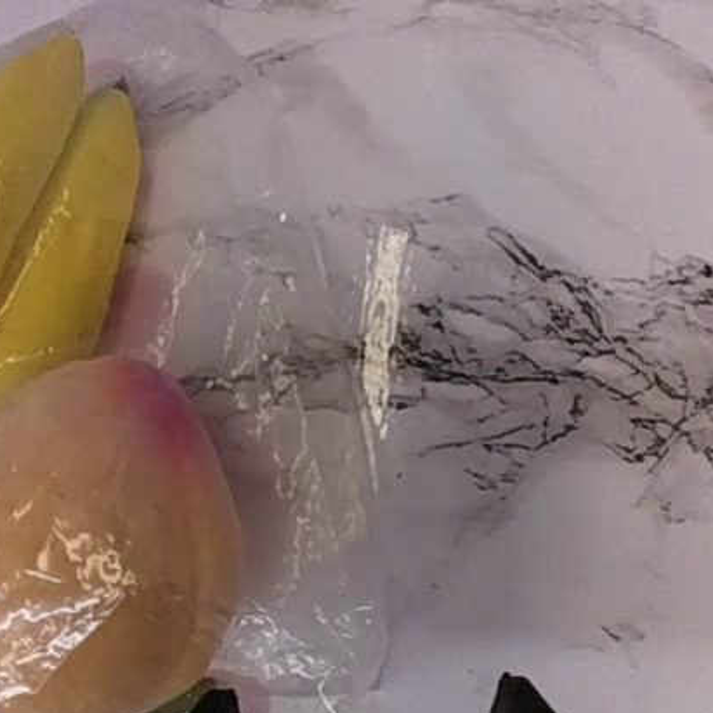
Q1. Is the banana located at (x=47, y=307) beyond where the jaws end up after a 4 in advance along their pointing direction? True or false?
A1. False

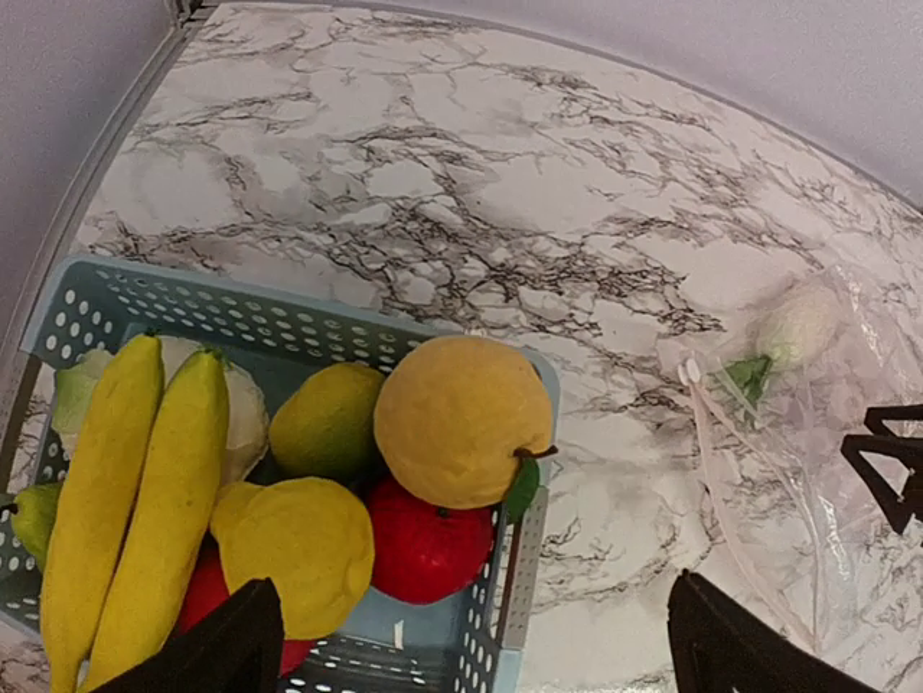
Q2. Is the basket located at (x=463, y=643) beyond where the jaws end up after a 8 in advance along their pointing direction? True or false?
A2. False

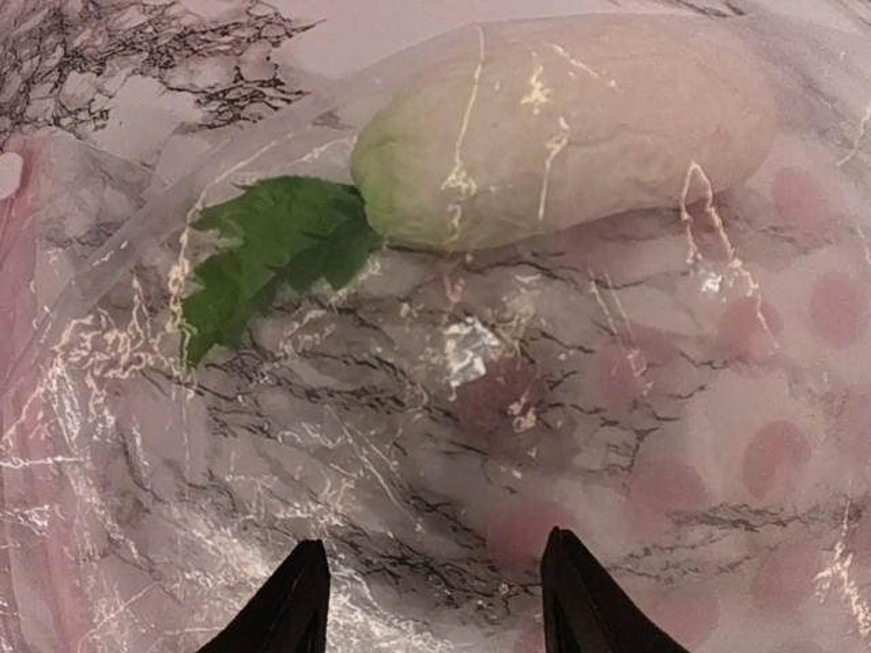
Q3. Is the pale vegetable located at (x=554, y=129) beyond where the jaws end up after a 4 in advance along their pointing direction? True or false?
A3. False

